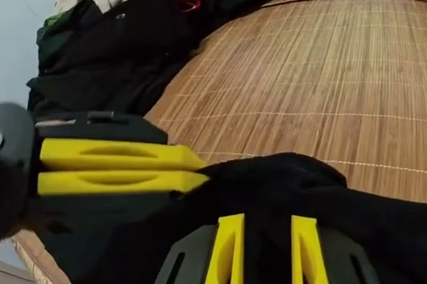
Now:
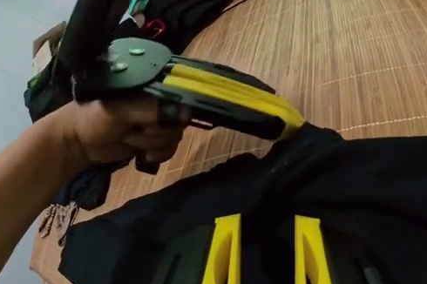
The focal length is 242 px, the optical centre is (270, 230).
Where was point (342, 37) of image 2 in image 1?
[373, 72]
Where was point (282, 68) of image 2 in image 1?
[310, 85]
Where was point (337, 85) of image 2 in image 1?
[360, 119]
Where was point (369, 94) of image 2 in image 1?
[387, 137]
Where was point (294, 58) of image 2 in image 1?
[324, 79]
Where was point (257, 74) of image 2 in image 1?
[283, 83]
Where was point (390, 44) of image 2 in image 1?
[417, 95]
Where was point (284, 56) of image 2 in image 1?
[314, 73]
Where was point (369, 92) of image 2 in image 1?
[387, 135]
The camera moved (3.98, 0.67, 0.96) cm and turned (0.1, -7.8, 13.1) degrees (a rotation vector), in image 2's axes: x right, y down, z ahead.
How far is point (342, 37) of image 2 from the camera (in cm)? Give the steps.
Same point in image 1: (373, 72)
Lens distortion: too large to triangulate
Depth by eye ≈ 30.9 cm
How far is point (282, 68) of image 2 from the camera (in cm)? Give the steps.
Same point in image 1: (310, 85)
Lens distortion: too large to triangulate
Depth by eye ≈ 35.5 cm
